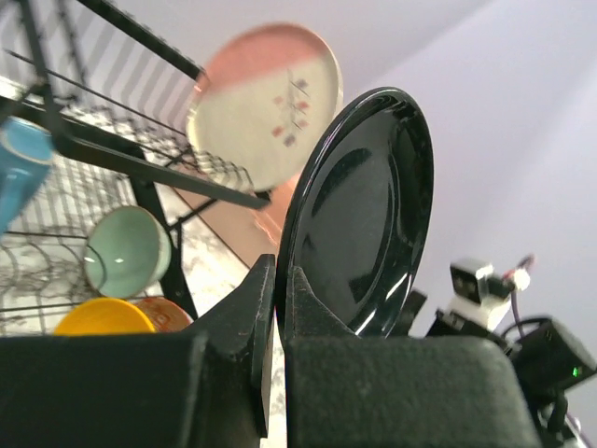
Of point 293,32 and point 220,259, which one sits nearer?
point 293,32

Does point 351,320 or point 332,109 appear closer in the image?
point 351,320

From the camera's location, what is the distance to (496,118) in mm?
830

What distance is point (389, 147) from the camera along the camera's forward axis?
0.661 ft

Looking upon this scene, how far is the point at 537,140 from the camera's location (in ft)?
2.627

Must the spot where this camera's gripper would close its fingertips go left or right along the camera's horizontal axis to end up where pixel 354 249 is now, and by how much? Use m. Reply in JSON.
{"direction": "right", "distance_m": 0.037}

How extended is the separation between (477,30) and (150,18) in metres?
0.714

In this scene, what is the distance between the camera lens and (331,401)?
0.101 ft

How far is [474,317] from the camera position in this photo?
37.7 centimetres

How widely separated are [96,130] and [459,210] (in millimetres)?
757

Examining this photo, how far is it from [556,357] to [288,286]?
14.49 inches

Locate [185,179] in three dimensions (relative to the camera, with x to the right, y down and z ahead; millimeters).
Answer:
(-106, -45, 333)

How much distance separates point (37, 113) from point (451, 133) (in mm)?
830

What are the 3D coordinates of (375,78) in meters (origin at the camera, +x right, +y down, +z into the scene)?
(0.196, -0.395, 0.961)

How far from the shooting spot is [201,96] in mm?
481

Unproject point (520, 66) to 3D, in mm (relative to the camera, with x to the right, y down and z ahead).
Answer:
(490, -362, 809)

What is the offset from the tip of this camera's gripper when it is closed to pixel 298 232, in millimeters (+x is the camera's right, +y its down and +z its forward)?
(5, -17, 13)

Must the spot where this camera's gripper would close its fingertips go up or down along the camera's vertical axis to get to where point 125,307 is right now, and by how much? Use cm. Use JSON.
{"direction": "down", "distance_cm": 6.3}

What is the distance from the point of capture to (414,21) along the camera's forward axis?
821 mm

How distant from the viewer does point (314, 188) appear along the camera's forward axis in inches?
6.36

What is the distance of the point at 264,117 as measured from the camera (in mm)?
435

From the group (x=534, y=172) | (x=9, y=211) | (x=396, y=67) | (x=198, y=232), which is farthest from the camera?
(x=396, y=67)

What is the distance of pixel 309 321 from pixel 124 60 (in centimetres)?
65.4

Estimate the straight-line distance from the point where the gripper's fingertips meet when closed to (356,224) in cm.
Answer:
6.9

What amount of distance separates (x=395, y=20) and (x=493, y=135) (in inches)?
13.40

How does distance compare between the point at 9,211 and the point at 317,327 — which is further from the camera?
the point at 9,211

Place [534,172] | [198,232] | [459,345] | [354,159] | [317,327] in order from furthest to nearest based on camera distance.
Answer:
1. [534,172]
2. [198,232]
3. [354,159]
4. [317,327]
5. [459,345]
